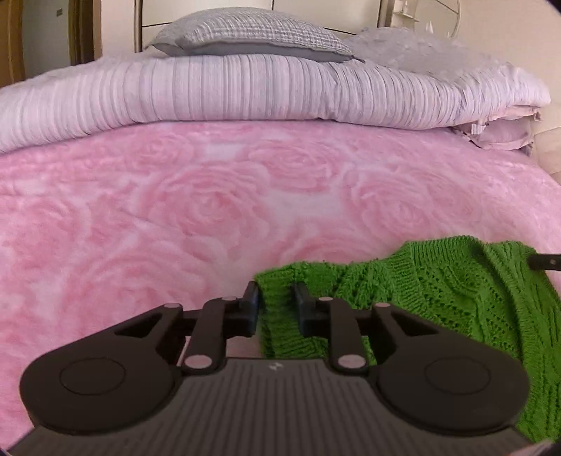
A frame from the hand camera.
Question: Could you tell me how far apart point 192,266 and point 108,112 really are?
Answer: I'd say 31.7 centimetres.

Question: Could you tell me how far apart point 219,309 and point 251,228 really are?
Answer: I'd say 12.6 centimetres.

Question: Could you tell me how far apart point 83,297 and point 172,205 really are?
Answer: I'd say 11.5 centimetres.

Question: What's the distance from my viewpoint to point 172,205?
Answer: That's 22.5 centimetres.

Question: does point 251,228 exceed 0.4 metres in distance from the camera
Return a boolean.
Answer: false

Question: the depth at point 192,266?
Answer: About 17.9 centimetres from the camera.

